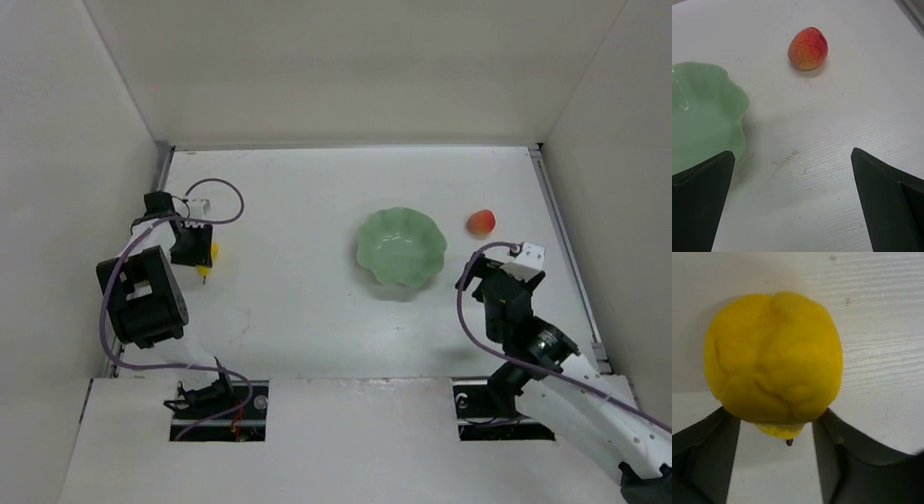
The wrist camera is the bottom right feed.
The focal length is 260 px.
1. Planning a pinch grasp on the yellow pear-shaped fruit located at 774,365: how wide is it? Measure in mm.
I'd estimate 64 millimeters.
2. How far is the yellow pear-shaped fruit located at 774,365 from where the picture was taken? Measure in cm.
Roughly 10.0 centimeters.
